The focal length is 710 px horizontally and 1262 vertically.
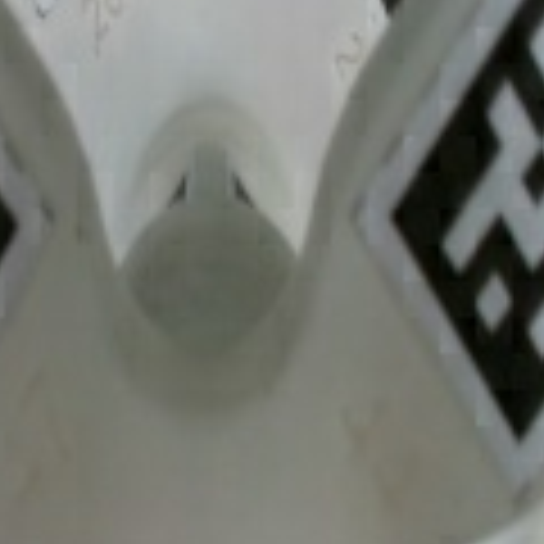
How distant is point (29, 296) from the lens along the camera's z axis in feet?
0.230

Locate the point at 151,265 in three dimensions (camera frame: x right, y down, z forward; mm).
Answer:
(-18, -1, 107)

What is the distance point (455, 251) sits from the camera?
7.3cm

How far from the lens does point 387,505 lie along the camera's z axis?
77 millimetres

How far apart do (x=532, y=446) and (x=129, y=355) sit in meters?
0.042

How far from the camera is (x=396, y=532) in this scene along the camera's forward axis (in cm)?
7.7

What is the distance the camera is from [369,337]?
0.073 meters

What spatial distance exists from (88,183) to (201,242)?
0.119 ft

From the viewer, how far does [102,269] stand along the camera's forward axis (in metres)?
0.073

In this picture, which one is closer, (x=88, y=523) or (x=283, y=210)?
(x=88, y=523)

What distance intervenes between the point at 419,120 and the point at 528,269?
14 millimetres

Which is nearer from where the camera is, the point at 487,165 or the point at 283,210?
the point at 487,165

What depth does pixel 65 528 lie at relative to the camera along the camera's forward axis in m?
0.075

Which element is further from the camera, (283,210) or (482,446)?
(283,210)

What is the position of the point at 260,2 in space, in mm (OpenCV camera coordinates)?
(-3, -36, 174)

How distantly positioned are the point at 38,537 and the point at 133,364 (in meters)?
0.015

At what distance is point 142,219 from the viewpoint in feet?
0.584

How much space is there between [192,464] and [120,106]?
0.110 metres

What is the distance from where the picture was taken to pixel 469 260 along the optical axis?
0.239 feet

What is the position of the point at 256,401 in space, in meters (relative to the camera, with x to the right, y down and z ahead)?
(-0.002, 0.008, 0.074)
